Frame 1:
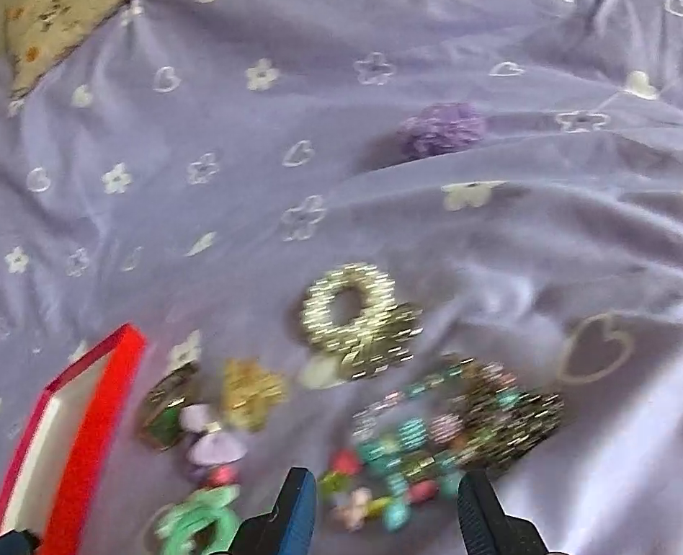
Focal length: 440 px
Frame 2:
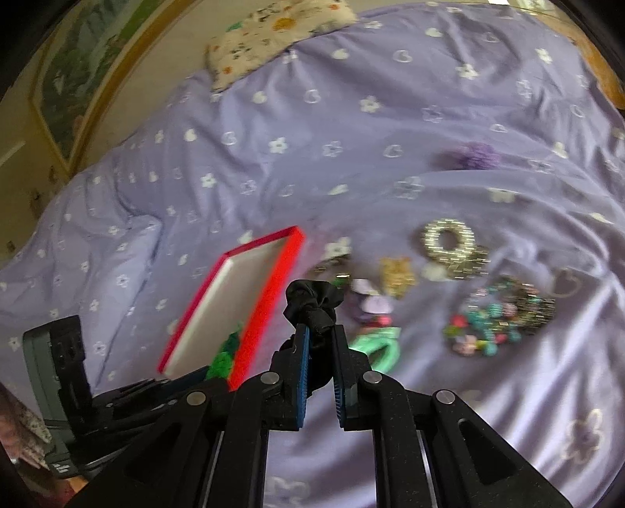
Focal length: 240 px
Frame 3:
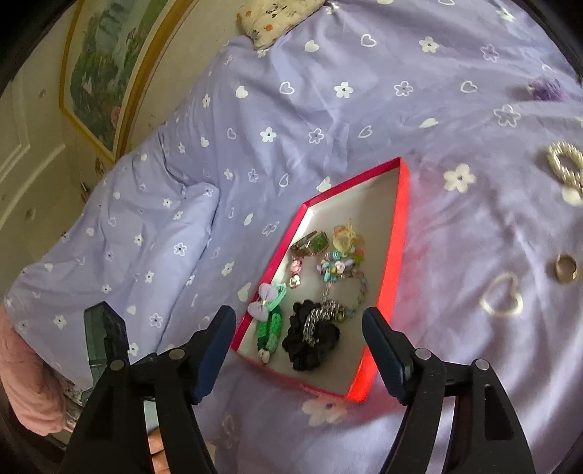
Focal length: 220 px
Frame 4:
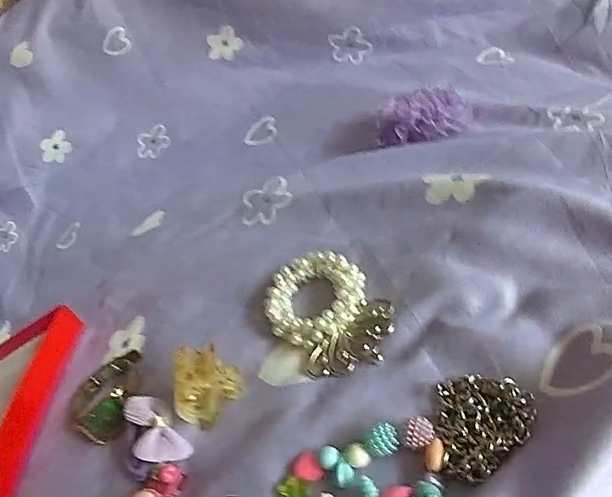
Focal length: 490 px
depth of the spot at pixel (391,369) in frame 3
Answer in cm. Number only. 7.4
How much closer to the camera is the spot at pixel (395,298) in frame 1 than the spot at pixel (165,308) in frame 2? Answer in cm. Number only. 25.8
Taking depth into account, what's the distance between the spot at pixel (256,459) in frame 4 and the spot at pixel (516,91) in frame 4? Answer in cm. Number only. 36.7
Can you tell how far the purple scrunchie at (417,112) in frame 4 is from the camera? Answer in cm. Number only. 35.0
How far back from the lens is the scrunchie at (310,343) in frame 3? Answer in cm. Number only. 20.2
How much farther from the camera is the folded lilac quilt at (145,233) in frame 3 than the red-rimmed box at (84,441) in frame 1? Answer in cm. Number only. 46.9
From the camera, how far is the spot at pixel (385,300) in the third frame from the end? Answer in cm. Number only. 23.5
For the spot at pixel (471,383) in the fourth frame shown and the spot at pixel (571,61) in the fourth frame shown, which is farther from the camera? spot at pixel (571,61) in the fourth frame shown
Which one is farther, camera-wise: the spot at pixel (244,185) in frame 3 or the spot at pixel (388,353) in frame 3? spot at pixel (244,185) in frame 3
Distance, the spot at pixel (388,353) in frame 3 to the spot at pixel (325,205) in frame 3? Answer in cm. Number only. 33.4
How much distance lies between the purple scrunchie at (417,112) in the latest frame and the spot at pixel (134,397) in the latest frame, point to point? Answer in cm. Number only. 27.2
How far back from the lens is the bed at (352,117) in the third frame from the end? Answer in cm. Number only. 49.0
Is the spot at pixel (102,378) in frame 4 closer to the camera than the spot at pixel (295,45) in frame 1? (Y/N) Y
